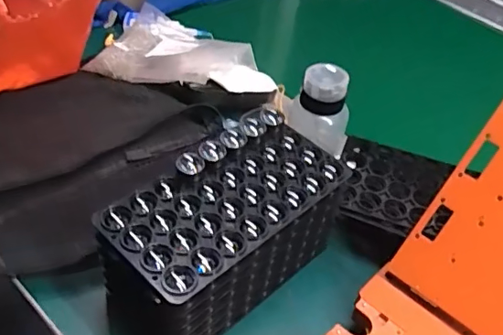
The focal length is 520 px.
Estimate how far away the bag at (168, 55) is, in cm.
66.1
